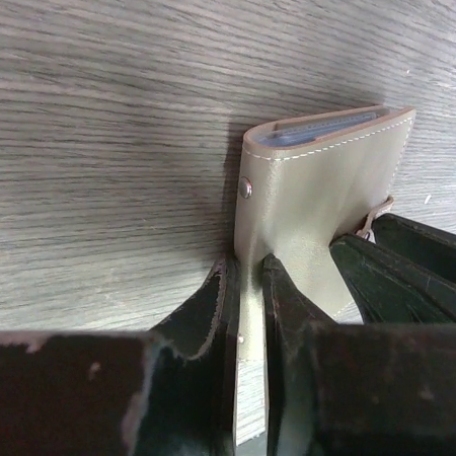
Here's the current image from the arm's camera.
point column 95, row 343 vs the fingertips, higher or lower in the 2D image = lower
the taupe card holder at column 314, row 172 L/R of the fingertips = right
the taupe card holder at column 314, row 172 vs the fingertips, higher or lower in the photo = higher
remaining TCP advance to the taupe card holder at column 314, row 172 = 0.009 m
